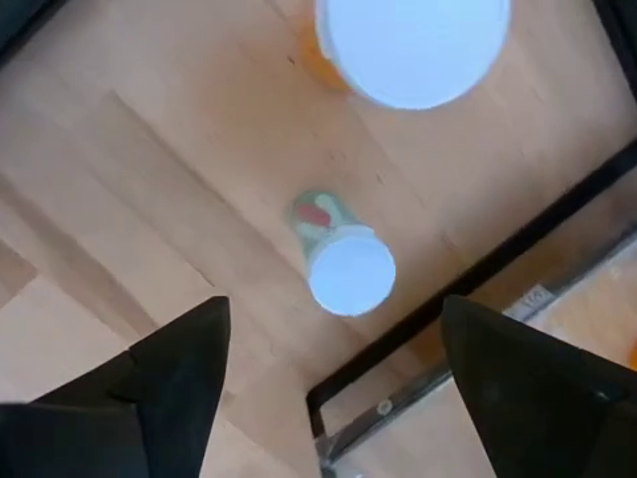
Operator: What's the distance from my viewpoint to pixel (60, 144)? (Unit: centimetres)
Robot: It's 15.7 centimetres away.
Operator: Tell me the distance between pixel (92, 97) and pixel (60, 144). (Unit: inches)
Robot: About 0.9 inches apart.
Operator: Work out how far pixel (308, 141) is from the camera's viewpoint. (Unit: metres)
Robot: It's 0.174 metres away.
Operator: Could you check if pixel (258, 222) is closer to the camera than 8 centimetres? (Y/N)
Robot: N
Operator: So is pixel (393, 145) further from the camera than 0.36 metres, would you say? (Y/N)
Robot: N
